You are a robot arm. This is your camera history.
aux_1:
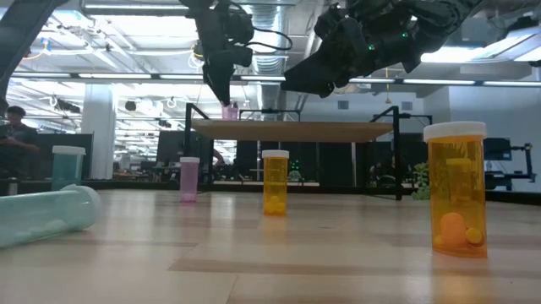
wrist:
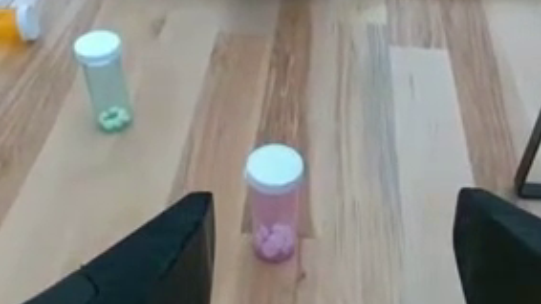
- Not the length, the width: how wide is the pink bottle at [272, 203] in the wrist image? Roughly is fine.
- 1 inch
